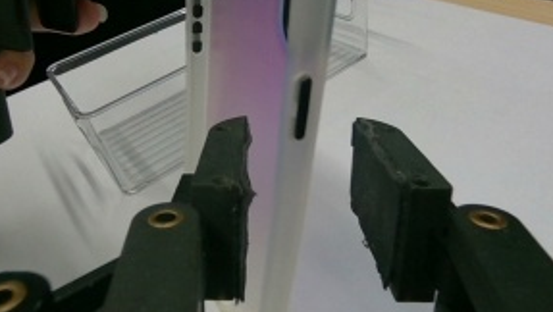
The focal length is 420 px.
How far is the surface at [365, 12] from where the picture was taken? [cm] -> About 36.2cm from the camera.
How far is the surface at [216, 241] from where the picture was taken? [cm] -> About 7.1cm from the camera.
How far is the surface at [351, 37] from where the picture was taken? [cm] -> About 39.0cm from the camera.
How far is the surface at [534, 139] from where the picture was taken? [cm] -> About 27.8cm from the camera.
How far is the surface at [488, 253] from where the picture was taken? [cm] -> About 6.4cm from the camera.
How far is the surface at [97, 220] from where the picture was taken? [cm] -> About 28.5cm from the camera.
